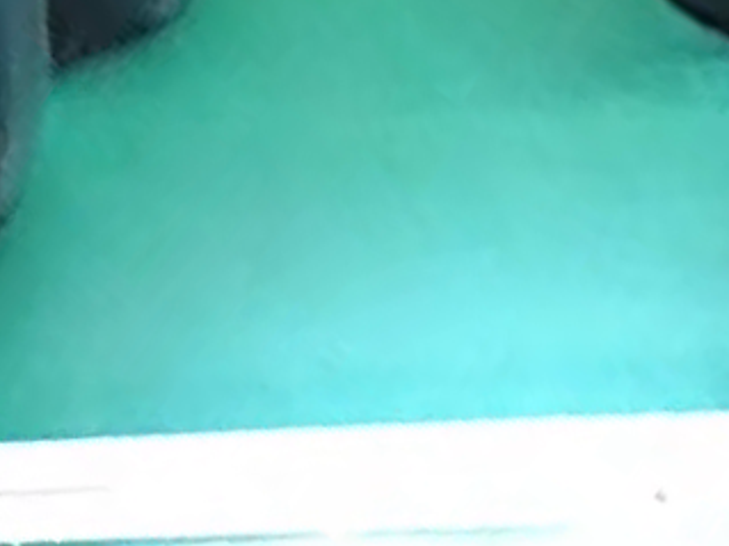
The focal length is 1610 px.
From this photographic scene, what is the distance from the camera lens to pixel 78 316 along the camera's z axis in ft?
2.312

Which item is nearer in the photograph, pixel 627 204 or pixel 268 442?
pixel 268 442

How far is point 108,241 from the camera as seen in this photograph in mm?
719

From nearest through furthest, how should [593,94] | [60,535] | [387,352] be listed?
[60,535] → [387,352] → [593,94]

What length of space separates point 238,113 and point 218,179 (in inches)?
1.58

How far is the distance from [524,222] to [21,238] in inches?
9.27

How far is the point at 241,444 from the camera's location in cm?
64.9

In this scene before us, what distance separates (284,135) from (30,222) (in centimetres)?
13.5

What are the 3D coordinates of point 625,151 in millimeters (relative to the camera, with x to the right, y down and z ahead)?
(123, -58, 785)

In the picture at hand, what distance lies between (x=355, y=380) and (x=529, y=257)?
10.4 cm

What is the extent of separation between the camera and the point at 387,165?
77.7cm

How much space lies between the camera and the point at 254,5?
0.804 meters

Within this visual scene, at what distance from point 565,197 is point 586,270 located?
0.040 meters

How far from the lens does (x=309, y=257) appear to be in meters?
0.744

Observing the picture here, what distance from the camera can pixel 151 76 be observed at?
765 millimetres

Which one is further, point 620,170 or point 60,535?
point 620,170

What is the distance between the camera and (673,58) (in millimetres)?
809

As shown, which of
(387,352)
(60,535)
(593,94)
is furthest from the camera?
(593,94)

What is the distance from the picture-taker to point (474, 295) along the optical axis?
2.453 ft

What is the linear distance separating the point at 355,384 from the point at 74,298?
0.428 ft

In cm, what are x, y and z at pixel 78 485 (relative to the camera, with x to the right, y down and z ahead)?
(-11.4, 8.5, 63.7)

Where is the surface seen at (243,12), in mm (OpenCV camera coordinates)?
(-60, -131, 802)

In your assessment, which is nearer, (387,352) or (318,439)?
(318,439)
